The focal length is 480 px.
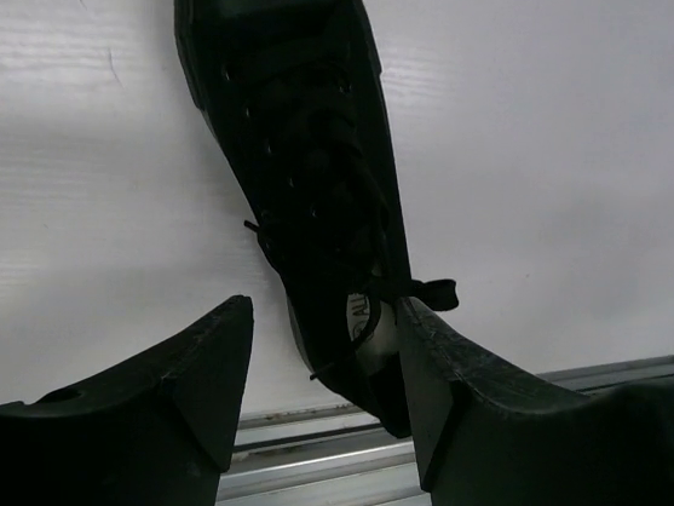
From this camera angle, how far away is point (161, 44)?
21.7cm

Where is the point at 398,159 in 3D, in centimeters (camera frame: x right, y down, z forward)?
(3.5, -5.3, 27.0)

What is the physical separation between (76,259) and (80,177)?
39 mm

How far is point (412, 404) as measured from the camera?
130 millimetres

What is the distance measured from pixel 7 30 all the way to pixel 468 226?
0.254 metres

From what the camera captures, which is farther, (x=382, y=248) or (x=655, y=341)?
(x=655, y=341)

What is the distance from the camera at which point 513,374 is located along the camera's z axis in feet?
0.276

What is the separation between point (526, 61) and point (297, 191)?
178mm

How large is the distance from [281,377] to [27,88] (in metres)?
0.191

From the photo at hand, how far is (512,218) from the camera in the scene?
30.7 centimetres

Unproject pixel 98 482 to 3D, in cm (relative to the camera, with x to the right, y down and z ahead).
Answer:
(-3.1, 3.0, 6.2)

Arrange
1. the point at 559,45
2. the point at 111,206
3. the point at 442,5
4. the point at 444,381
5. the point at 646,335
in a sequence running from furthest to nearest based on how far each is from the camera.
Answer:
the point at 646,335
the point at 559,45
the point at 442,5
the point at 111,206
the point at 444,381

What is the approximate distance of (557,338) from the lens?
1.144ft

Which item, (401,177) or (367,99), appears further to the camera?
(401,177)

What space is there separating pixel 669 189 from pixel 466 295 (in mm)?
185

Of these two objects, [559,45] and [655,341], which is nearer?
[559,45]

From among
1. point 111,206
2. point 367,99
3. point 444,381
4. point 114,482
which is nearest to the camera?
point 114,482

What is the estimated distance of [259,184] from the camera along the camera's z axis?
0.209m

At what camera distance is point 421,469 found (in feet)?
0.379

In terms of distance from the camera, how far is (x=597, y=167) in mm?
321

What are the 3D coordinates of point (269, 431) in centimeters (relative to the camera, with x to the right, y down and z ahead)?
(-4.1, 10.8, 28.5)

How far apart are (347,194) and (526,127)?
0.158 m

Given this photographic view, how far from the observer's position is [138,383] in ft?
0.270
